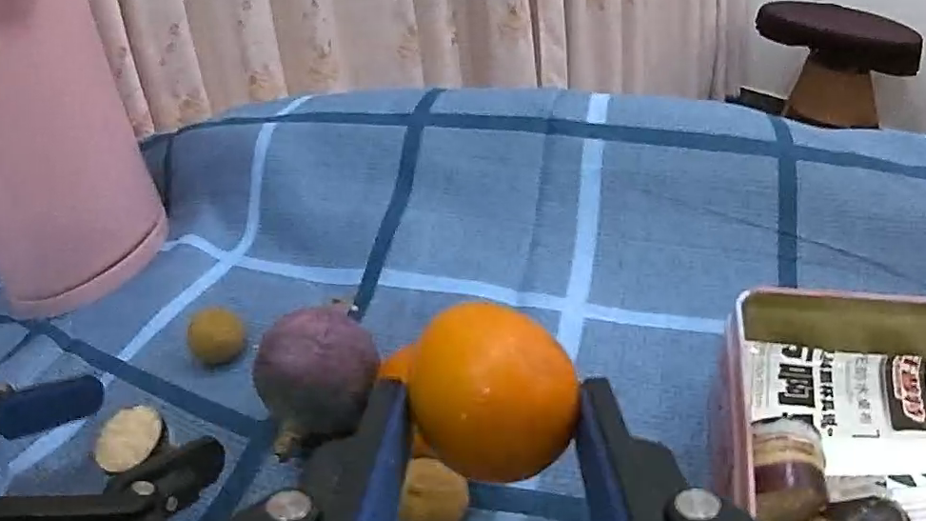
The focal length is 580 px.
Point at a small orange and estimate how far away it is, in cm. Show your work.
Pixel: (492, 381)
Edges: (426, 327), (556, 457)
Apparent size = √((556 − 426)² + (457 − 327)²) = 184 px
Actual size ≈ 3.7 cm
Depth = focal length × actual size / apparent size = 580 × 3.7 / 184 = 11.7 cm
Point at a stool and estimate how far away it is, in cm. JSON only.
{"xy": [851, 46], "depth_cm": 152.6}
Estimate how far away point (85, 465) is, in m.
0.197
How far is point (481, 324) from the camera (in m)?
0.115
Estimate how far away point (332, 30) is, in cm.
108.1
